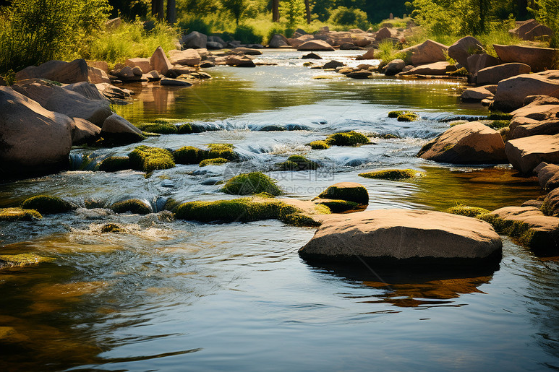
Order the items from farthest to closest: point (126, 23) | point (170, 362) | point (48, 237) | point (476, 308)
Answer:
1. point (126, 23)
2. point (48, 237)
3. point (476, 308)
4. point (170, 362)

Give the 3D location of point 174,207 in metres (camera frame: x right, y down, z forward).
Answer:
(-1.42, 0.29, 7.86)

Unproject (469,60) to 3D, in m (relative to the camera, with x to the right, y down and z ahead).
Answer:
(7.47, -4.94, 22.77)

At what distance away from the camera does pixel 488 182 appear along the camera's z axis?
9.22 m

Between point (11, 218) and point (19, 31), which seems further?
point (19, 31)

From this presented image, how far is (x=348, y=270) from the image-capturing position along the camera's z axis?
5.73 metres

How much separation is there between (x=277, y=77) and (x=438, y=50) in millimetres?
7772

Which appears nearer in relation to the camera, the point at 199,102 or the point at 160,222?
the point at 160,222

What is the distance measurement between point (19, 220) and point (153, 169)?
3.12 meters

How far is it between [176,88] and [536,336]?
18.9 m

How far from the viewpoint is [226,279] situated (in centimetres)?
550

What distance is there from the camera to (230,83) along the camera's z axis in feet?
75.2

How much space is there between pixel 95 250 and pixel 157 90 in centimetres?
1552

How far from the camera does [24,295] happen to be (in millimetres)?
5016

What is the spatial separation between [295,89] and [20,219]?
1481 cm

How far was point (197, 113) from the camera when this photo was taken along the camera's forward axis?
15863mm

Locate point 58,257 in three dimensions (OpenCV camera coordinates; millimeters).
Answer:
(-2281, 740, 6021)

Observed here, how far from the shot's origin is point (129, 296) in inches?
200

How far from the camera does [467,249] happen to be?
575 centimetres

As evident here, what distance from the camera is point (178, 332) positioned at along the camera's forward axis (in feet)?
14.6

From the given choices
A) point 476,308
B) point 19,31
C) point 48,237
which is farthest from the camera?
point 19,31

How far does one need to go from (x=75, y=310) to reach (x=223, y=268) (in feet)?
5.04

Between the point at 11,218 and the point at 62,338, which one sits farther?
the point at 11,218
